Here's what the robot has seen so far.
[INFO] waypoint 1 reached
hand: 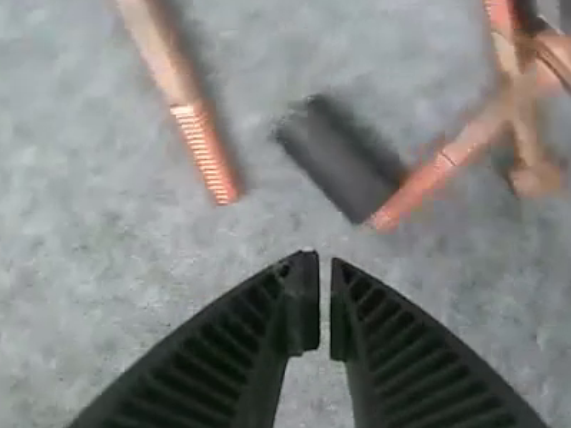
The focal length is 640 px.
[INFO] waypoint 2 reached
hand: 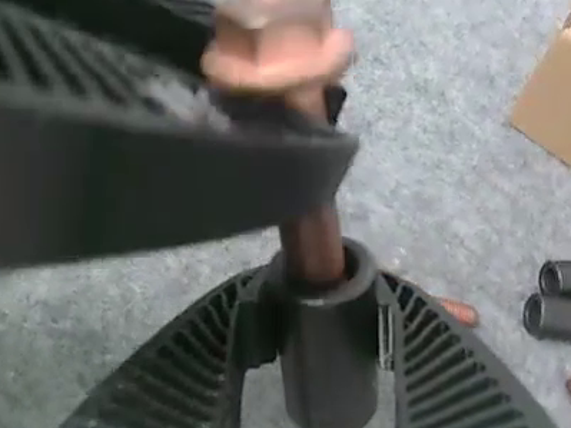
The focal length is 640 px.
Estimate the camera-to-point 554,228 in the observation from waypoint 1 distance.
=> 7.8 inches.
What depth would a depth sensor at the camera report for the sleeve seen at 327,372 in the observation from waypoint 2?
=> 4.9 inches.
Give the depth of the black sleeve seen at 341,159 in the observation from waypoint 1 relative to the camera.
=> 6.8 inches.
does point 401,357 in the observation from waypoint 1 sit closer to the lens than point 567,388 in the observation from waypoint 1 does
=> Yep.
